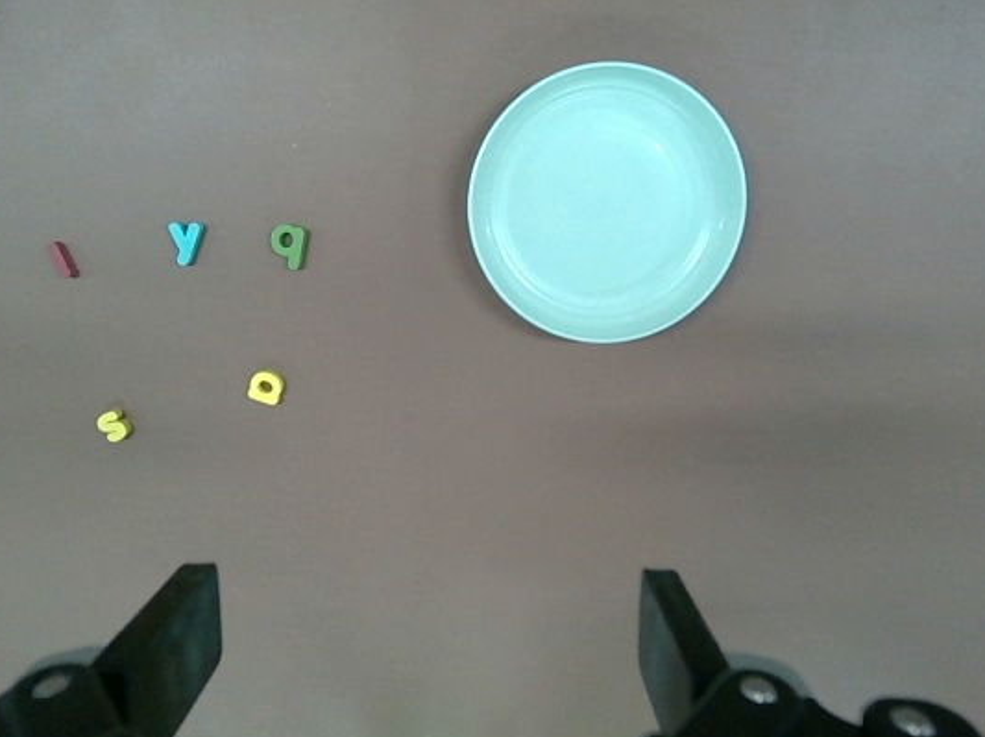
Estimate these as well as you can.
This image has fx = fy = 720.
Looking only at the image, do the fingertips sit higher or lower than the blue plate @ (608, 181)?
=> In the image, the fingertips appear lower than the blue plate @ (608, 181).
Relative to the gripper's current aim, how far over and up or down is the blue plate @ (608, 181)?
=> For a straight-on approach to the blue plate @ (608, 181), shift the end effector 10.7 centimetres right and 12.2 centimetres up.
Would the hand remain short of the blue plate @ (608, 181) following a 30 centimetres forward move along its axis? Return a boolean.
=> true
